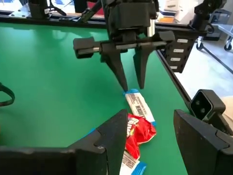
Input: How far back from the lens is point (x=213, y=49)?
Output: About 253.7 cm from the camera.
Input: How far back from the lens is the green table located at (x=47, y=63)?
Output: About 37.6 cm from the camera.
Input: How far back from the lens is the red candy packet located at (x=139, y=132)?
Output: About 22.3 cm from the camera.
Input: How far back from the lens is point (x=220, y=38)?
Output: About 286.4 cm from the camera.
